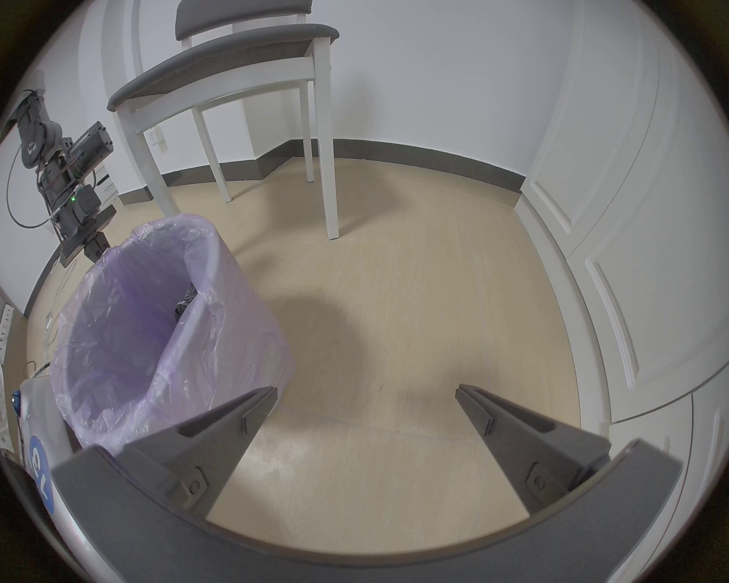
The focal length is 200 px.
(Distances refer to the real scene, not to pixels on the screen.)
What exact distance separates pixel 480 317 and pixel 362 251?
0.988 ft

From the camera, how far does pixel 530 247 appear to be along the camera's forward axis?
51.2 centimetres

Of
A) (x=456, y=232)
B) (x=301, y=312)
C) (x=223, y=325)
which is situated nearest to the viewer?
(x=223, y=325)

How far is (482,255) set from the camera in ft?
1.552

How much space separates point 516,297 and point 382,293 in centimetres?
32.7

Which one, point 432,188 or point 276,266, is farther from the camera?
point 432,188

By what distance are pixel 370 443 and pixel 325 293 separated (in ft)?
0.908

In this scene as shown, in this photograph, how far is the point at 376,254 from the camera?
0.456m

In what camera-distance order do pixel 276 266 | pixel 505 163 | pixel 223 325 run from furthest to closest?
1. pixel 505 163
2. pixel 276 266
3. pixel 223 325

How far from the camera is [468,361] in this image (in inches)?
12.43

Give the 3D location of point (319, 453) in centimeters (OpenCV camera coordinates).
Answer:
(-6.6, 23.4, 23.2)

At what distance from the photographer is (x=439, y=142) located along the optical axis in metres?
0.698

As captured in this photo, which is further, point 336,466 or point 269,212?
point 269,212

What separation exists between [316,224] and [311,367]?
0.377 meters

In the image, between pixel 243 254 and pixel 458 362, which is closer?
pixel 458 362

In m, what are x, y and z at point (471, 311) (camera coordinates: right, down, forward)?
(0.222, 0.040, 0.374)

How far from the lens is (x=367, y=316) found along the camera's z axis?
0.364 meters

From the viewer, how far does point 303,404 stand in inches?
10.69

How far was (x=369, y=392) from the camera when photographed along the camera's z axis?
0.943 ft

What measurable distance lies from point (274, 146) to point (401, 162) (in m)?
0.586

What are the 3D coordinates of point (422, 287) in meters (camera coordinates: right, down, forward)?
(0.122, -0.010, 0.406)

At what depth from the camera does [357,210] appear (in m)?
0.565

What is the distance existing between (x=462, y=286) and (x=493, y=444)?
15.58 inches
